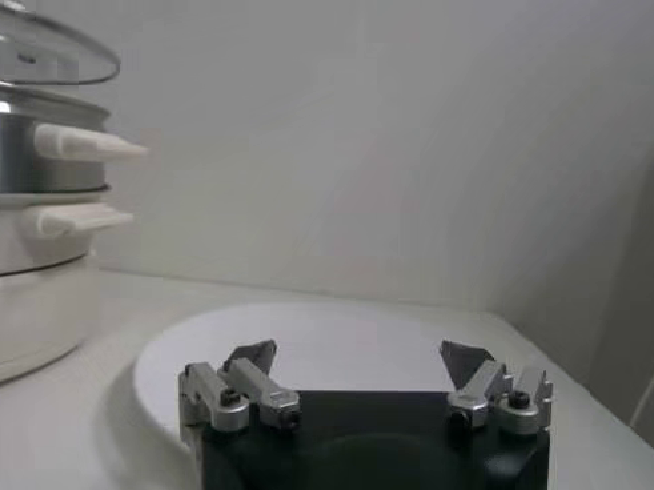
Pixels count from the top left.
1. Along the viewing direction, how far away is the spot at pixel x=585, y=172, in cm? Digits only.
63.4
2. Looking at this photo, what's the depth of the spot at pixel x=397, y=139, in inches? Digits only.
24.7
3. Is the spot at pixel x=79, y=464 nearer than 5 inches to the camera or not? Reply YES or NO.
NO
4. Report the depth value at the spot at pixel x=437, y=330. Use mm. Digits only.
562
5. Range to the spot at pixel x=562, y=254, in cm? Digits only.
66.0
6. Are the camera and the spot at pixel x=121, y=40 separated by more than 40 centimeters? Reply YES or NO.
YES
